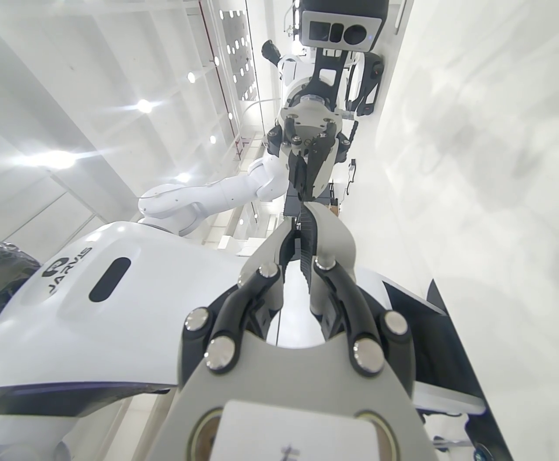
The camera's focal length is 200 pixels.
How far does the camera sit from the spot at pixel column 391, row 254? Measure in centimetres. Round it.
174 cm
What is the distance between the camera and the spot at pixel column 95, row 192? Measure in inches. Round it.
146 in
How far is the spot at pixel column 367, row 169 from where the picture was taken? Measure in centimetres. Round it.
255 cm
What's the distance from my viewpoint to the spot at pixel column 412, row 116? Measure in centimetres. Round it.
34 cm
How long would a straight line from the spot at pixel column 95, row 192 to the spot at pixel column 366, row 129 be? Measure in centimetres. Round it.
494 cm
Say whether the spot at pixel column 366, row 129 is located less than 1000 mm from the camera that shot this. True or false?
false
